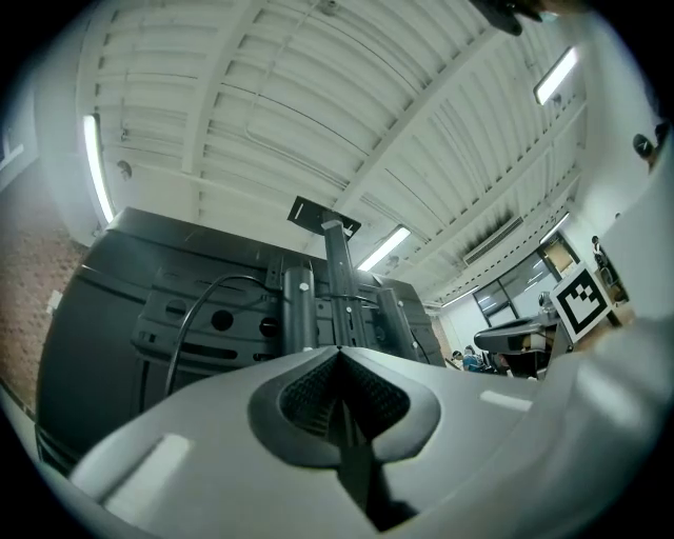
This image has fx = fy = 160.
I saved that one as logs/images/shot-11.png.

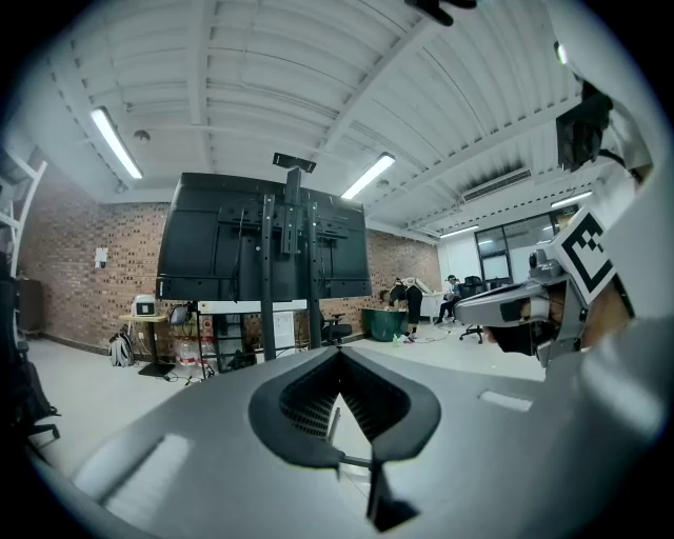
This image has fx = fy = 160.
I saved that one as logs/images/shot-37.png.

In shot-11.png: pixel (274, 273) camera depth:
36 cm.
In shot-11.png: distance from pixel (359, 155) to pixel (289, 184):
72 cm.
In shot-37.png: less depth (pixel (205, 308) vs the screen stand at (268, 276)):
The screen stand at (268, 276).
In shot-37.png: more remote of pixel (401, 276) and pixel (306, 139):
Pixel (401, 276).
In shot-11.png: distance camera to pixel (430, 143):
115 cm.
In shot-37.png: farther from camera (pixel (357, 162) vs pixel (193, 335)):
Pixel (357, 162).
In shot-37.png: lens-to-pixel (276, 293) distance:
70 cm.
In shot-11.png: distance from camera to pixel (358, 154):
124 cm.
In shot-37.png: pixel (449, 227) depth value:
437 cm.
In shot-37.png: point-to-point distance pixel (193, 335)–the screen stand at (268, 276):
178 cm.
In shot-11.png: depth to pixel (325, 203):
164 cm.
